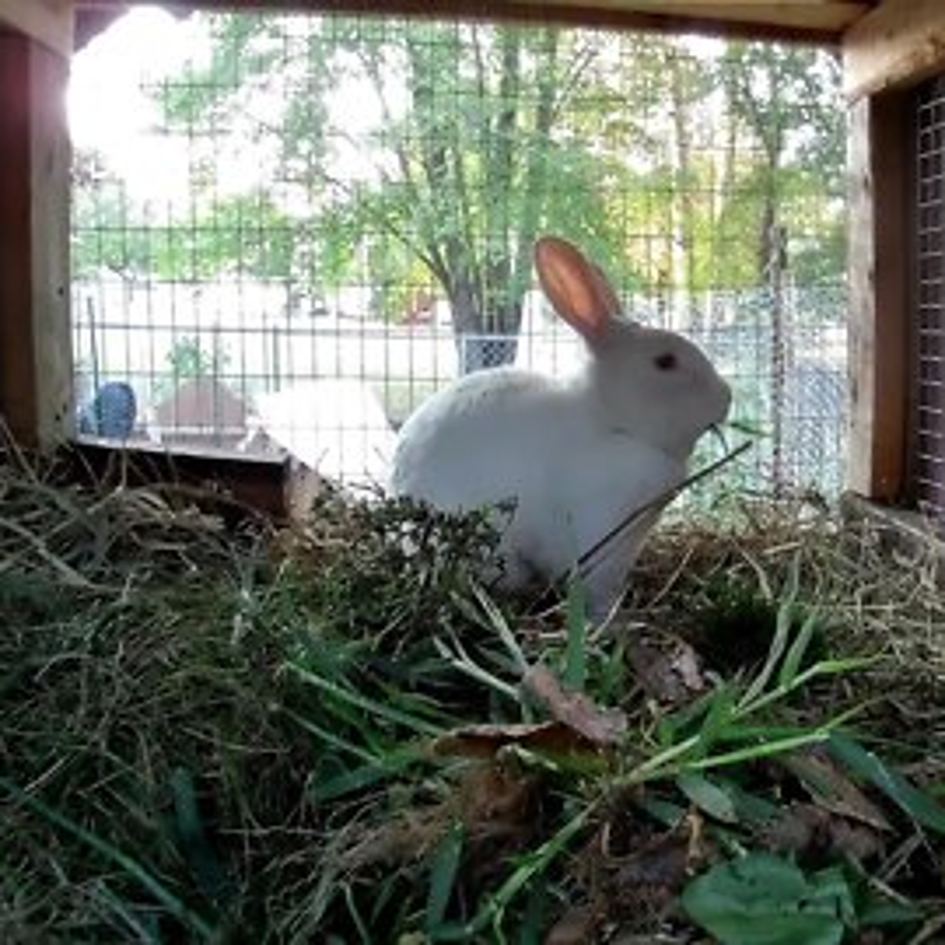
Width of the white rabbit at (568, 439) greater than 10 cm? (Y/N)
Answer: Y.
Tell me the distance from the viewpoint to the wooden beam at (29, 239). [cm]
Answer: 178
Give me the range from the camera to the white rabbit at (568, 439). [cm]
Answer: 165
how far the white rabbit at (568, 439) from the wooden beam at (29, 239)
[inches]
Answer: 22
